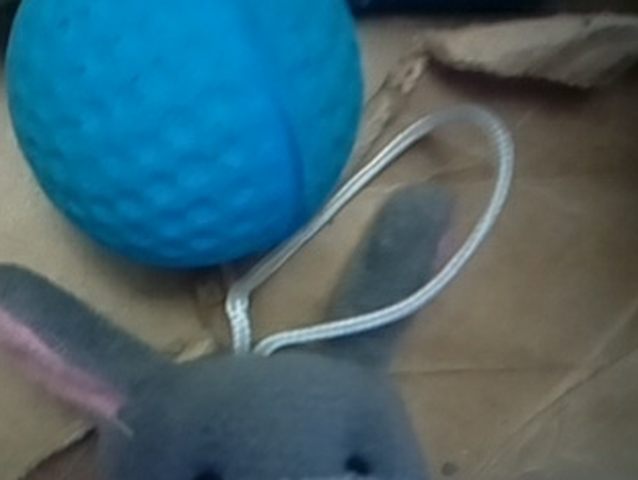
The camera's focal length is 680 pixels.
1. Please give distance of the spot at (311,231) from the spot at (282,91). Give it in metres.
About 0.038 metres.
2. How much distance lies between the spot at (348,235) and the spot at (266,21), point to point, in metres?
About 0.044 metres.
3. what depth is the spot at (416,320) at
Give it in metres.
About 0.105 metres.
